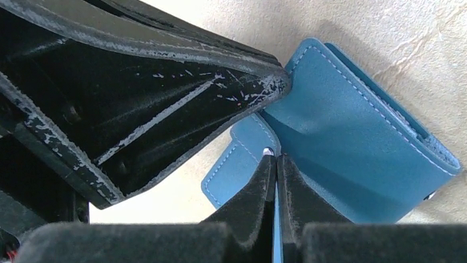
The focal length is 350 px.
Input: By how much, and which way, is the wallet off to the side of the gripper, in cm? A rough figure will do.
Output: Maybe 4 cm to the right.
